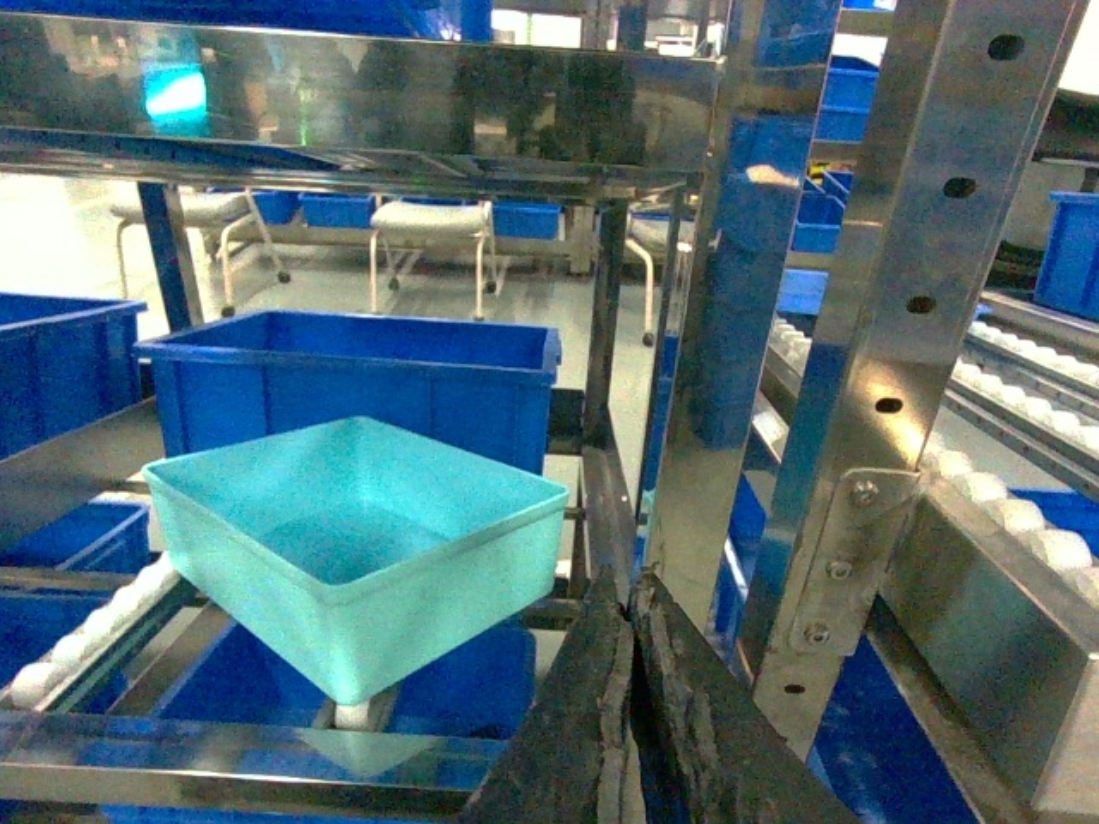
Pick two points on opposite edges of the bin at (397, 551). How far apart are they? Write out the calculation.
Actual size: about 31.5 cm
Endpoints: (207, 594), (562, 515)
Size in the image = sqrt((562 - 207)^2 + (594 - 515)^2) = 364 px
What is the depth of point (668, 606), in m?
0.09
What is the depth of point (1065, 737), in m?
0.24
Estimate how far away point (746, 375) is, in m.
0.30
